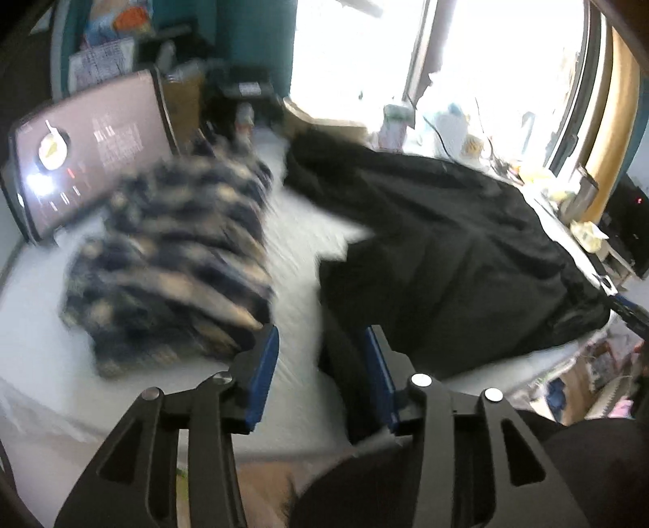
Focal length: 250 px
<question>How far does the spot at pixel 409,197 lie from the point of view of this shot, in inches? Round it. Format: JSON</question>
<answer>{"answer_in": 12}</answer>
<question>Distance of the spot at pixel 127,332 from camera < 10 in? Format: JSON</question>
<answer>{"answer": true}</answer>
<question>Distance of the spot at pixel 332,193 from the lens, in inches? Round it. Format: JSON</question>
<answer>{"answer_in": 11}</answer>
<question>How far away does the spot at pixel 194,426 sit from the point where this was shot, in inches? Round it. Format: JSON</question>
<answer>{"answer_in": 2}</answer>
<question>What's the length of the vector from the spot at pixel 127,332 to the spot at pixel 384,379, in inches? Round it. Format: JSON</question>
<answer>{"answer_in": 6}</answer>
